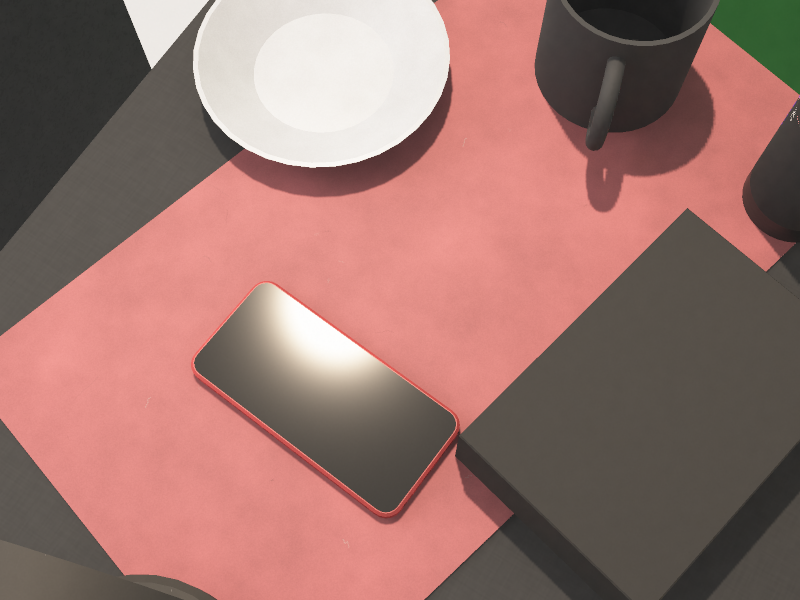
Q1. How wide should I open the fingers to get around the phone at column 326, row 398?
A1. 6.7 centimetres.

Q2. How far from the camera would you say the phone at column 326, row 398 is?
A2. 54.2 centimetres.

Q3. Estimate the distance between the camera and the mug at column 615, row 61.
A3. 53.8 centimetres.

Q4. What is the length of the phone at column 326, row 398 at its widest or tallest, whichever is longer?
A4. 14.0 centimetres.

